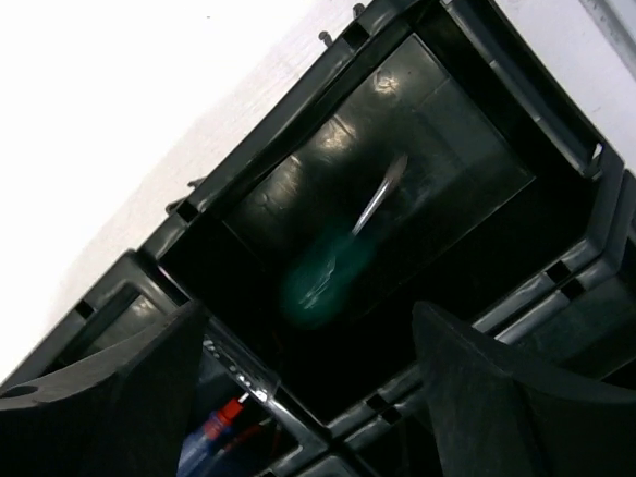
The camera sees the green-handled screwdriver at <334, 267> at a depth of 0.220 m.
Of the point at <440, 87> and the point at <36, 221>, the one with the larger depth is the point at <36, 221>.
The Euclidean distance from the point at <36, 221> to the green-handled screwdriver at <334, 267> measures 0.186 m.
The point at <268, 469> appears at a camera distance of 0.189 m.
In this image, the depth of the point at <124, 109> is roughly 0.235 m.
Relative to the camera, the point at <184, 465> sits at a depth of 0.240 m.
